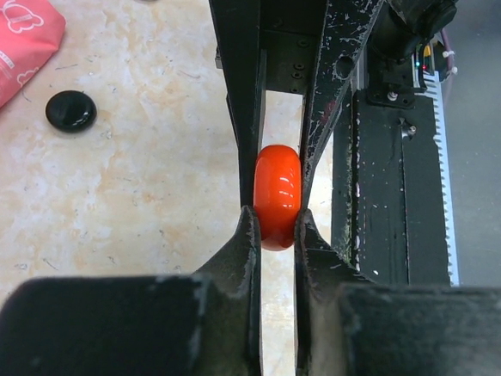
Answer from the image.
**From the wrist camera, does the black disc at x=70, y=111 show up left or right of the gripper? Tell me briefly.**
Going by the photo, left.

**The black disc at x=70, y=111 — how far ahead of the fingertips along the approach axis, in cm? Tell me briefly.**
The black disc at x=70, y=111 is 19.8 centimeters ahead.

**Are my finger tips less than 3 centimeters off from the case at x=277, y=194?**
yep

